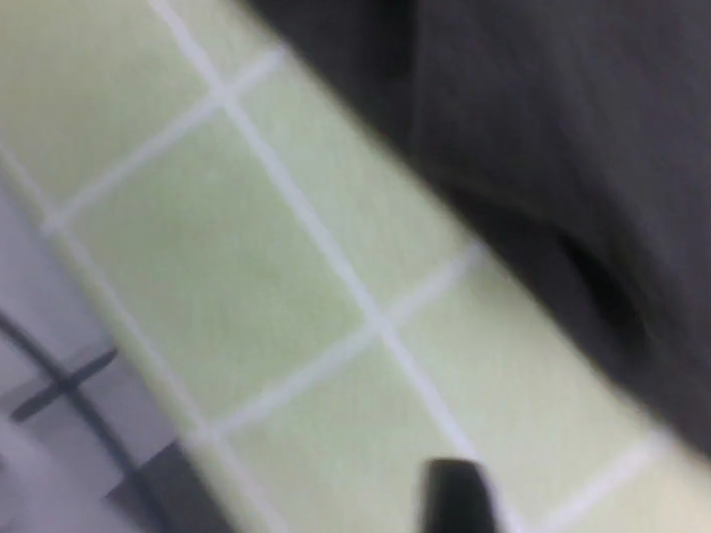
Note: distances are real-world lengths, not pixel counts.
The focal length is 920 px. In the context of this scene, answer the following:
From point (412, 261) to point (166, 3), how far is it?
0.065 meters

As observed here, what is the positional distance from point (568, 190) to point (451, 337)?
0.115 ft

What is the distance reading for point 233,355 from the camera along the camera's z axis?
7.08 inches

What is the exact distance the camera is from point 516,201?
0.567ft

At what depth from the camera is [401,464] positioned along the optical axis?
183 millimetres

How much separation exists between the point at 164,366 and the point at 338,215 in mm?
46

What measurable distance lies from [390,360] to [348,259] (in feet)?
0.071

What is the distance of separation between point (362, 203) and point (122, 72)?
0.051m

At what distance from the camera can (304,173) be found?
173 millimetres

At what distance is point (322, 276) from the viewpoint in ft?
0.578

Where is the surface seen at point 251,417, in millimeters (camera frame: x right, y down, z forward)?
(-21, 30, 182)

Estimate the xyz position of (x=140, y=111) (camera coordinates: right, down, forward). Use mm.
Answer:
(-40, -29, 171)

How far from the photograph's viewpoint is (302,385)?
181 millimetres

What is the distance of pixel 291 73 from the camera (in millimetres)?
169

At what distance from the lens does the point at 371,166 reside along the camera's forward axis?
17.2 cm

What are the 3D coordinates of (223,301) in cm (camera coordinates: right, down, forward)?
(-2.6, 0.7, 17.8)

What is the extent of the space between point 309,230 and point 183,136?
30 mm

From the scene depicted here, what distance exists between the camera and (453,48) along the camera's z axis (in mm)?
170
